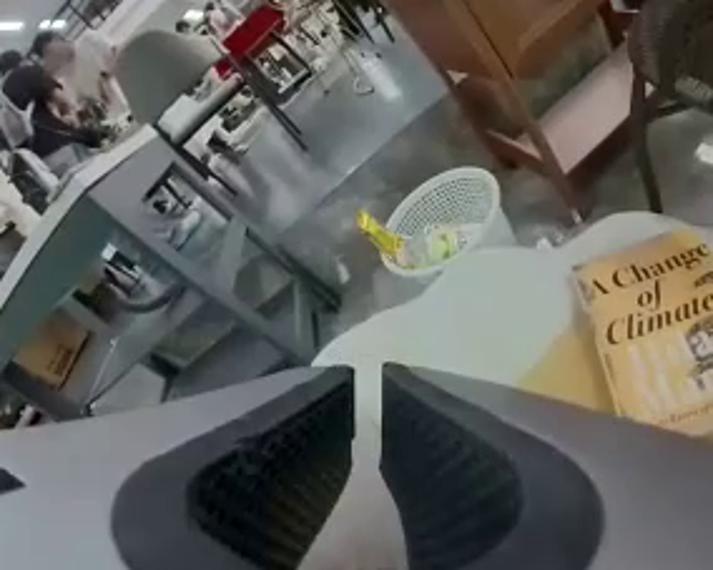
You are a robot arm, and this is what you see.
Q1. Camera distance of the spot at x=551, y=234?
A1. I'd say 33.8 inches.

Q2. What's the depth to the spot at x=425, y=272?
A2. The spot at x=425, y=272 sits about 27.0 inches away.

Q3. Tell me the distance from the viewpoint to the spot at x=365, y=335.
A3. Approximately 23.6 inches.

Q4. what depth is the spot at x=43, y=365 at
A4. About 80.3 inches from the camera.

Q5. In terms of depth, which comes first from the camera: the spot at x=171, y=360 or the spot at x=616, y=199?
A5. The closer one is the spot at x=616, y=199.

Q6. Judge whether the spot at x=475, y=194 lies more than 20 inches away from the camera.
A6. Yes.

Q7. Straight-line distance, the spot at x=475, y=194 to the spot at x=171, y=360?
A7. Estimated: 46.6 inches.

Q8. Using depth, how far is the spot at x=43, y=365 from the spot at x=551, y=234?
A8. ~108.7 inches

